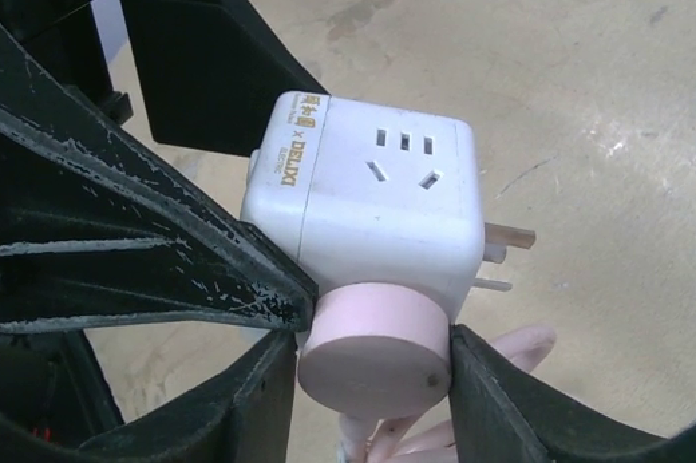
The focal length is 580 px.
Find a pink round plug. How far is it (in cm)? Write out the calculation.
Pixel: (374, 364)
Endpoints: (301, 351), (449, 351)
Span in the image = 449 − 301 = 148 px
Actual span ≈ 3.3 cm
Depth = focal length × actual span / span in the image = 580 × 3.3 / 148 = 12.9 cm
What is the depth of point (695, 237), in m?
0.230
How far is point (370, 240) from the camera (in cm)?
13.1
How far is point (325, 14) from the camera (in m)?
0.414
